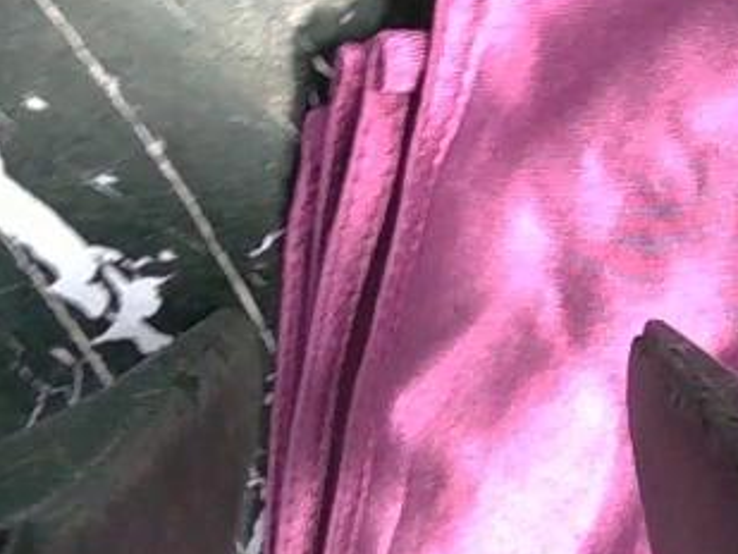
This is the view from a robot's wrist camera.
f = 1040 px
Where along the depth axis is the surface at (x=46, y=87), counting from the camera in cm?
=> 13.1
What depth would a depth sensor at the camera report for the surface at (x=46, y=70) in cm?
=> 13.0
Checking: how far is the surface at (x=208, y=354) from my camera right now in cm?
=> 12.6
